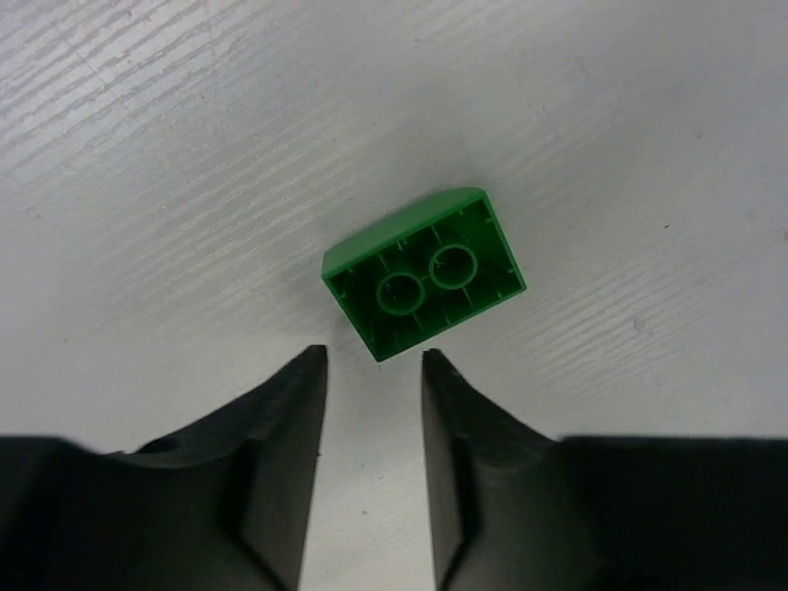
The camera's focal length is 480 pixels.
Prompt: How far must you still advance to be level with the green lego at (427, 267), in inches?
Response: 0.3in.

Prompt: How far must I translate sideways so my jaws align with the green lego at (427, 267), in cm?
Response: Right: 1.6cm.

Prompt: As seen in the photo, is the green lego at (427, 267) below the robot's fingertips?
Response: No.

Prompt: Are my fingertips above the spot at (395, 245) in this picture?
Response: No.

